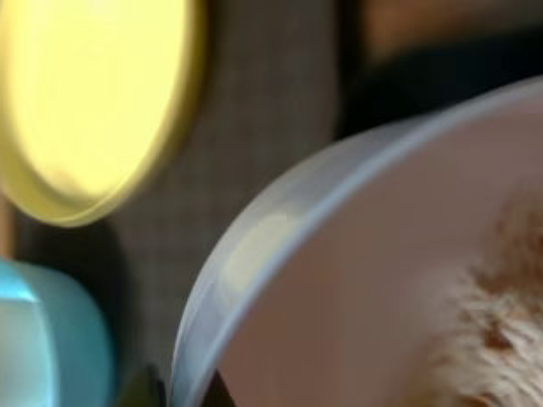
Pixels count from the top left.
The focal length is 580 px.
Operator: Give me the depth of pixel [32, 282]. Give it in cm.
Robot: approx. 27.2 centimeters
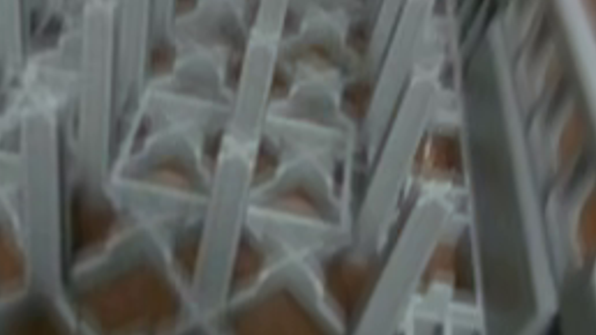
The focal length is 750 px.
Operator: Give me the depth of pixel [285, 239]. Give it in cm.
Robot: approx. 29.6 centimeters
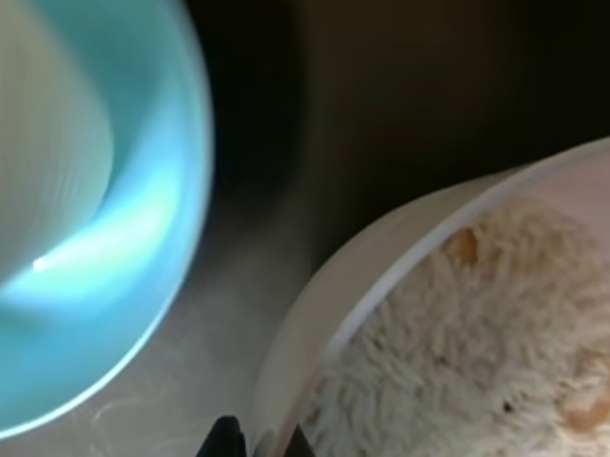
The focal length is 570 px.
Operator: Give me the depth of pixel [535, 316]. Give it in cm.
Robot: approx. 12.9 centimeters
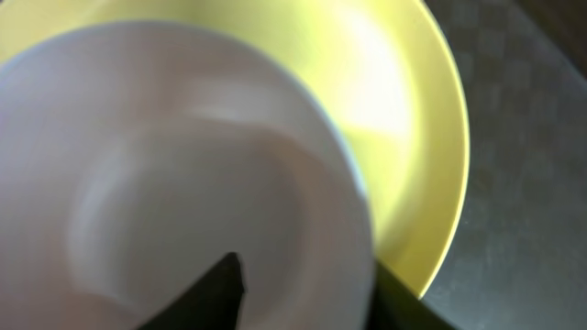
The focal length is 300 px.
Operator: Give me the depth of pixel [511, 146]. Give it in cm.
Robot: approx. 12.6 centimeters
